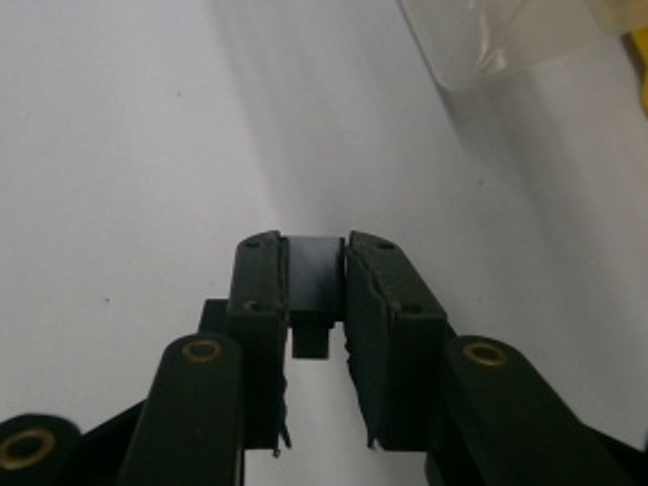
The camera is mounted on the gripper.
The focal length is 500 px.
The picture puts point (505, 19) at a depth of 4 in.
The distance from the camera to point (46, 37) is 6 in.
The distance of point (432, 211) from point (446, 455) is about 4 in.
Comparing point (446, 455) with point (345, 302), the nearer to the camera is point (446, 455).
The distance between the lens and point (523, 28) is 5 in.
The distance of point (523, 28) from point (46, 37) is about 6 in.
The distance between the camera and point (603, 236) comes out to 7 in.
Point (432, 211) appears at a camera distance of 6 in.
